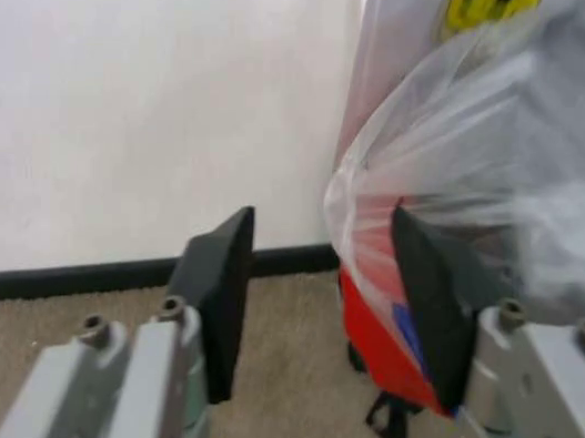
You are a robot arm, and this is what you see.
Which is closer: the spot at column 18, row 59, the spot at column 150, row 191? Tell me briefly.

That's the spot at column 18, row 59.

The spot at column 31, row 264 is how far from the camera? A rough figure will do. Tell me briefly.

Somewhere near 0.55 meters.

How far is the spot at column 30, row 132 from where the picture was taken? A rough figure will do. Tell me briefly.

Approximately 0.43 meters.

How far is the spot at column 31, row 264 located from the spot at column 61, row 170? A rough figure will do. Tell me briefly.

That's roughly 0.17 meters.

How much distance separates the camera from the spot at column 319, row 223? A rough figure will do. Tell me briefly.

Around 0.59 meters.

Report the point-to-point distance between the spot at column 18, row 59 and the spot at column 30, row 132. A rough figure will do. Tell me briefly.

Looks like 0.07 meters.

I'd like the distance from the camera to the spot at column 283, row 186. A rough figure will do. Tell me briefly.

Roughly 0.53 meters.

